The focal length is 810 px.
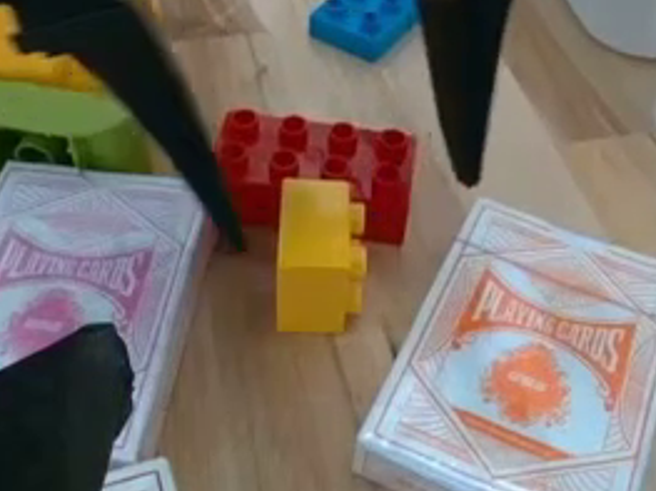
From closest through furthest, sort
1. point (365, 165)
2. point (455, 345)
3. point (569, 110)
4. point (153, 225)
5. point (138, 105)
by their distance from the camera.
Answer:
point (138, 105) → point (455, 345) → point (153, 225) → point (365, 165) → point (569, 110)

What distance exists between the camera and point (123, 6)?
0.567ft

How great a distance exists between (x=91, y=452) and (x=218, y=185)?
0.12 meters

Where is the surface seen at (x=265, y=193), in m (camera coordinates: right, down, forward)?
(-0.019, -0.016, 0.252)

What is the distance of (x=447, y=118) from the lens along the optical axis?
0.22m

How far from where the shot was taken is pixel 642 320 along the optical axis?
22.1 centimetres

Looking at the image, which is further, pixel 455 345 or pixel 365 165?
pixel 365 165

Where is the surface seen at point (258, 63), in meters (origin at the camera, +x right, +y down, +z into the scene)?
(-0.027, -0.071, 0.316)

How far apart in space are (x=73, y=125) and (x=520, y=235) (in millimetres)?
138

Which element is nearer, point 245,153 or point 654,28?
point 245,153

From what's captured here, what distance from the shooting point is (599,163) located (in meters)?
0.29

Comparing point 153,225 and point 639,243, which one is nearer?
point 153,225

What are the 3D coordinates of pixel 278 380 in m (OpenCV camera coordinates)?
(-0.014, 0.037, 0.227)

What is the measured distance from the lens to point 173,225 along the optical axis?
0.23 m

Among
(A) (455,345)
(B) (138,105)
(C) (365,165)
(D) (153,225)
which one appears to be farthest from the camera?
(C) (365,165)

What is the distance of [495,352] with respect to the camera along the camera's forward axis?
0.21 m

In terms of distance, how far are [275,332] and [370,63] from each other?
13.1cm

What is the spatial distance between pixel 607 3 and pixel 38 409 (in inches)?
11.72

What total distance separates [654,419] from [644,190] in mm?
104

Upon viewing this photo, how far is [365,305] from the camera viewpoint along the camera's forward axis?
244 mm

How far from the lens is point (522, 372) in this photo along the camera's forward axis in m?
0.21

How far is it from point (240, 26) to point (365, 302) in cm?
14.5

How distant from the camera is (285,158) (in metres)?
0.25
